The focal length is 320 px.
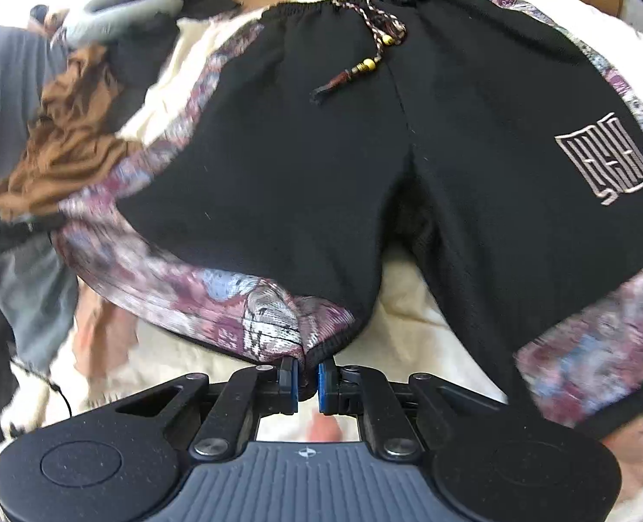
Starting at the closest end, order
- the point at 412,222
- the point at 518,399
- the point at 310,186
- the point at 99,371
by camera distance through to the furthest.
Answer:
the point at 518,399
the point at 412,222
the point at 310,186
the point at 99,371

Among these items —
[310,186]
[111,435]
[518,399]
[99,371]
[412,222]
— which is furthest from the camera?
[99,371]

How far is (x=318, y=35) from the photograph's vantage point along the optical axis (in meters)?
0.310

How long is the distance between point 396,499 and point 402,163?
23.2 cm

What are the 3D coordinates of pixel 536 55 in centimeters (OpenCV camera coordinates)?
(22.2, -21.3, 22.2)

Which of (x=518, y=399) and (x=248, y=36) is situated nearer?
(x=518, y=399)

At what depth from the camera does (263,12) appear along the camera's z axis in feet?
1.226

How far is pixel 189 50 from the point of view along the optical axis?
0.440 m

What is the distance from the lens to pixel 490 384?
186mm

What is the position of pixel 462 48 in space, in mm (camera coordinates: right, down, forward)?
(145, -217, 250)

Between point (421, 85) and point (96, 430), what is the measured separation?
312 millimetres

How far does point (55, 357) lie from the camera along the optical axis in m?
0.364

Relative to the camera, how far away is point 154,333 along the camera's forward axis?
296 mm

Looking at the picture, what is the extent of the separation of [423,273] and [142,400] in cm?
19.1

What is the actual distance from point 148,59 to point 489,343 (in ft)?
2.070

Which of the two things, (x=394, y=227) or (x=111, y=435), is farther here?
(x=394, y=227)

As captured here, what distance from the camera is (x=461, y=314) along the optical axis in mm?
198

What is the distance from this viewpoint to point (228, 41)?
0.380 m

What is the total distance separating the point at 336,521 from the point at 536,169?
10.08 inches

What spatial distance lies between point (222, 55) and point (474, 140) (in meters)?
0.359

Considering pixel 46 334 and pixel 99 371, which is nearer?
pixel 99 371

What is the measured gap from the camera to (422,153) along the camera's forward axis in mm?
233

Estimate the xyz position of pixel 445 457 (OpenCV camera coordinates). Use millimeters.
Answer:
(24, 37, 49)
